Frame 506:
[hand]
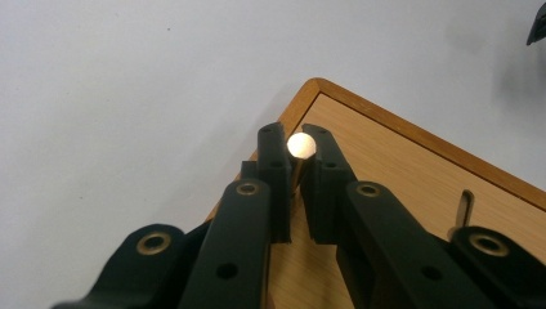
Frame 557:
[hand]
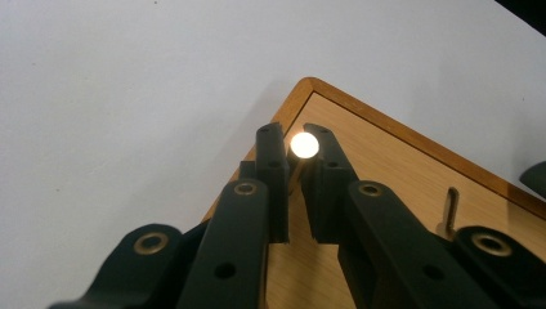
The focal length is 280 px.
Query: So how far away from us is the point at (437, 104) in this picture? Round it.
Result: 0.20m.
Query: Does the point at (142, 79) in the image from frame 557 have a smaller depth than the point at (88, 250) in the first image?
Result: No.
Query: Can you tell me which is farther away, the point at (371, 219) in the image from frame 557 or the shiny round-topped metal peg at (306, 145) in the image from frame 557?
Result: The shiny round-topped metal peg at (306, 145) in the image from frame 557.
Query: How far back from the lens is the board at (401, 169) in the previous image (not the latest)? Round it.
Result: 0.12m.
